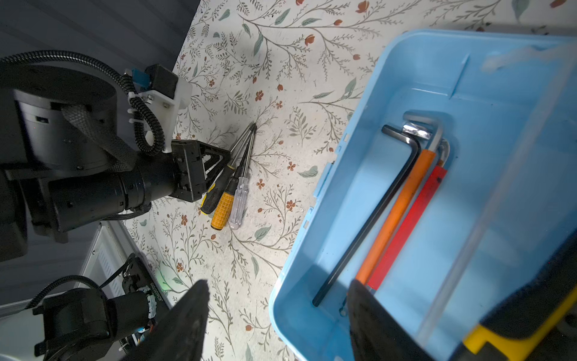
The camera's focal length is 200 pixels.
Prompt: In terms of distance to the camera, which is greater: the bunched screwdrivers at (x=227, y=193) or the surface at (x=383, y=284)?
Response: bunched screwdrivers at (x=227, y=193)

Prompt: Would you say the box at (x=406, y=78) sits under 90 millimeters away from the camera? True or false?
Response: false

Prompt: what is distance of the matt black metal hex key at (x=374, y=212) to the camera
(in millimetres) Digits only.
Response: 210

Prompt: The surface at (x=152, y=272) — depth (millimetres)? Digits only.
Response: 402

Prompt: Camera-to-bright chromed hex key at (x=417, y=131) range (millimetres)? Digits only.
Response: 201

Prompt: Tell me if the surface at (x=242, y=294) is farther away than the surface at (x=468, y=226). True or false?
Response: true

